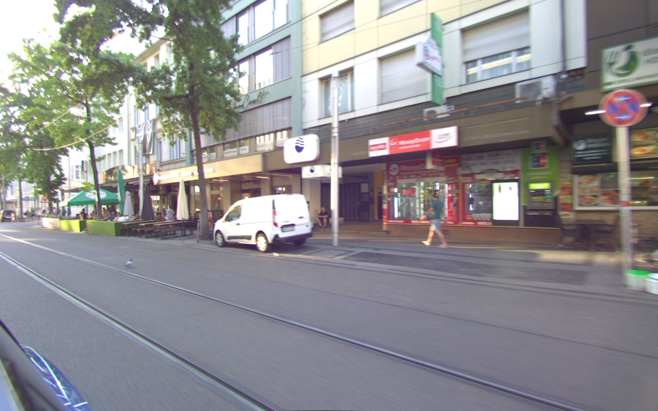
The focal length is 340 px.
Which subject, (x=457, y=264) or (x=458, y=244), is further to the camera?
(x=458, y=244)

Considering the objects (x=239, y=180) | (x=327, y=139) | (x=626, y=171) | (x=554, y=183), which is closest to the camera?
(x=626, y=171)

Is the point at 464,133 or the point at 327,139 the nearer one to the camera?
the point at 464,133

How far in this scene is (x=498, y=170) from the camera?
11.4 metres

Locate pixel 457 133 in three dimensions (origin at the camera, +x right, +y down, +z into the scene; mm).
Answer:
(3812, -1969, 9760)

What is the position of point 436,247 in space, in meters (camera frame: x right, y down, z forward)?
(3.42, 1.28, 10.36)

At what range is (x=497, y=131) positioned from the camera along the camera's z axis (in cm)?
910

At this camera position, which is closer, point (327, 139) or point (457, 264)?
point (457, 264)

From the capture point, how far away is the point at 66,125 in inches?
884

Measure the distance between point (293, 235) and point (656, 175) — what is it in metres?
12.1

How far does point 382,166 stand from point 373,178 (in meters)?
1.87

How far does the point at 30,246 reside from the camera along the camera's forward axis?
49.2 ft

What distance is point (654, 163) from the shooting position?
8.81 metres

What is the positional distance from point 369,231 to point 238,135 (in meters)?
10.7

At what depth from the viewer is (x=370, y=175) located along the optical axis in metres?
17.9

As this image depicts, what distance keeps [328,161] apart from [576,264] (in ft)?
27.0

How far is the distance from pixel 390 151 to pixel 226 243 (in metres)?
6.92

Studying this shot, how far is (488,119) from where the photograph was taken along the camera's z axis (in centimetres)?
927

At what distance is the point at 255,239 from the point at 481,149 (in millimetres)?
8112

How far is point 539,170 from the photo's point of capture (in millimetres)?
10651

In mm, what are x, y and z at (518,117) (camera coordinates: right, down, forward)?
(4967, -2148, 8750)

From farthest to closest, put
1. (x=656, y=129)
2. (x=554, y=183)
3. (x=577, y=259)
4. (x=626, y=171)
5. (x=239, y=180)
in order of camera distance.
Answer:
1. (x=239, y=180)
2. (x=554, y=183)
3. (x=626, y=171)
4. (x=656, y=129)
5. (x=577, y=259)

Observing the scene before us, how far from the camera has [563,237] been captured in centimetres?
1018
